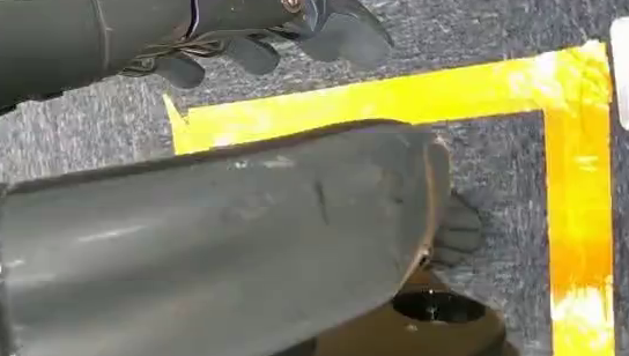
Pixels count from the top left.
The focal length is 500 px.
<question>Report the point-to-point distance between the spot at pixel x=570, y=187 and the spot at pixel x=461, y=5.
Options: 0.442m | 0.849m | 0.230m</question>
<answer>0.230m</answer>
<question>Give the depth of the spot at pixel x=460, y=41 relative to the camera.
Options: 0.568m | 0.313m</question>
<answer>0.568m</answer>
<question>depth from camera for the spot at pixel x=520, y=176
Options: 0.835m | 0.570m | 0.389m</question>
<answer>0.570m</answer>
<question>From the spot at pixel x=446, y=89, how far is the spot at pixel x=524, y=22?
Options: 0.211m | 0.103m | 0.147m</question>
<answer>0.103m</answer>
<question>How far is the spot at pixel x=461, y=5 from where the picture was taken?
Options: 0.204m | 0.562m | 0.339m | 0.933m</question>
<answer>0.562m</answer>
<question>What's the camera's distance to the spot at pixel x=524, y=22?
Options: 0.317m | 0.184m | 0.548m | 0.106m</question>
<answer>0.548m</answer>
